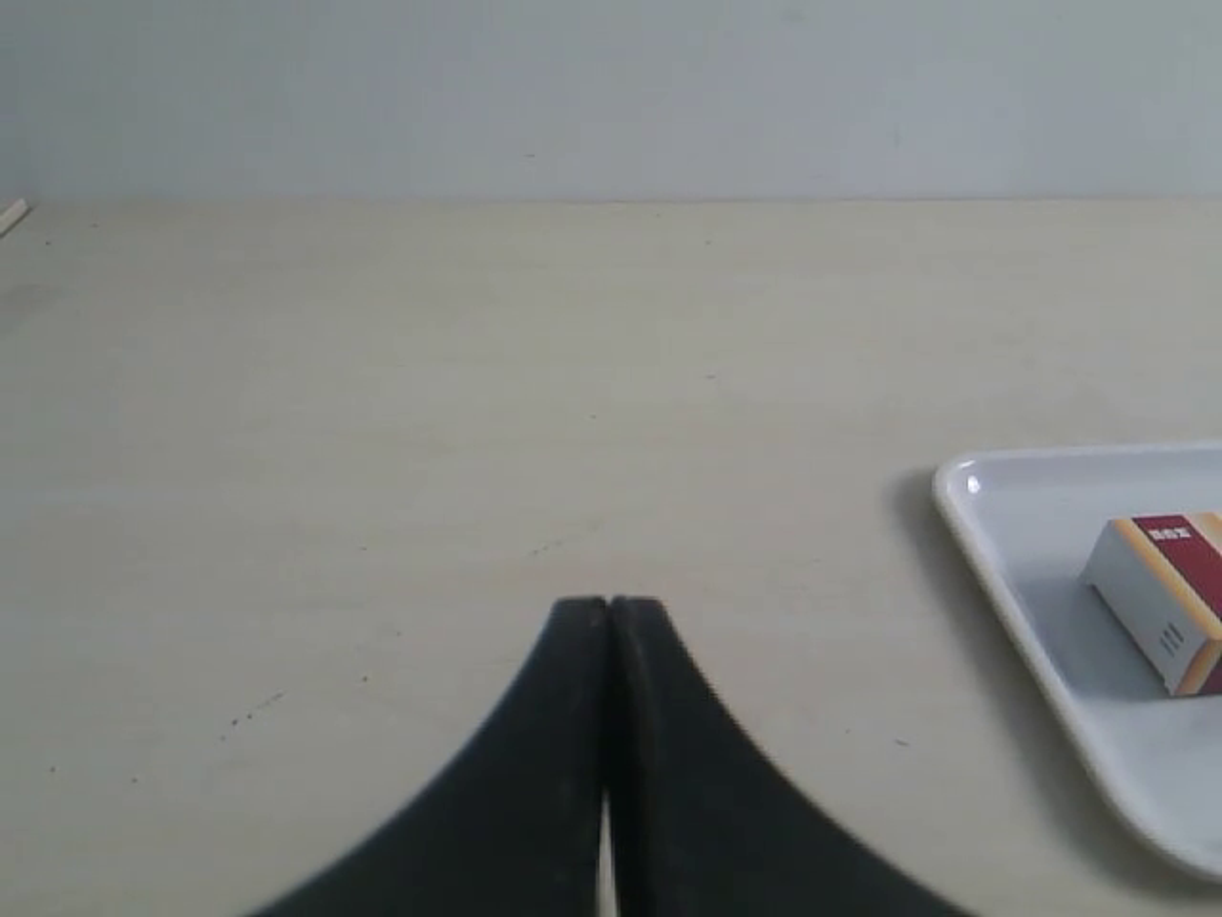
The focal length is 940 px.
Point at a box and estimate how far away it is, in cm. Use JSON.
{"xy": [1156, 564], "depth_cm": 32.3}
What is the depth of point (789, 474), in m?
0.420
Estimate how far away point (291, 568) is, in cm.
36.8
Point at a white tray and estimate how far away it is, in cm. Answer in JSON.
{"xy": [1024, 514], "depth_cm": 39.9}
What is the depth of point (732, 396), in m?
0.472
